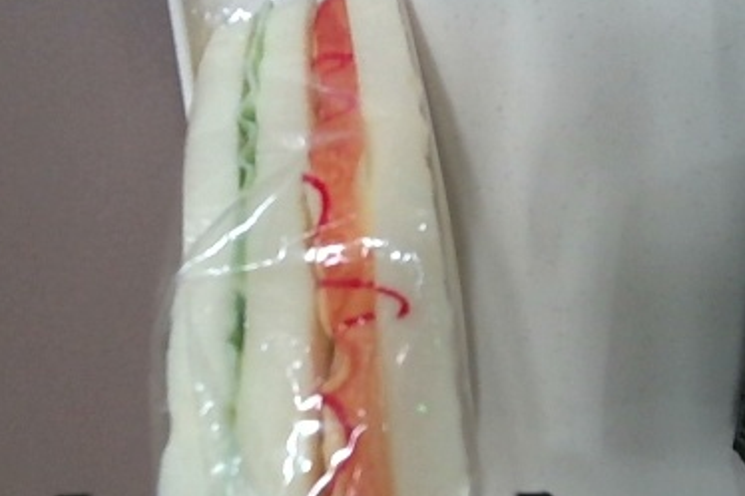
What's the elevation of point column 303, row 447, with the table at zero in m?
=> 0.079 m
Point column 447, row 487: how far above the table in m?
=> 0.078 m
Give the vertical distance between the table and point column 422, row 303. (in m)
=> 0.060 m
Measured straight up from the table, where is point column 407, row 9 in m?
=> 0.000 m
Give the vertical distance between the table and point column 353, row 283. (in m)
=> 0.060 m
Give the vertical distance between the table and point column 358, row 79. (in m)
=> 0.023 m
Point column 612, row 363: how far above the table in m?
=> 0.000 m
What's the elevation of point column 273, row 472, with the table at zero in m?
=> 0.082 m
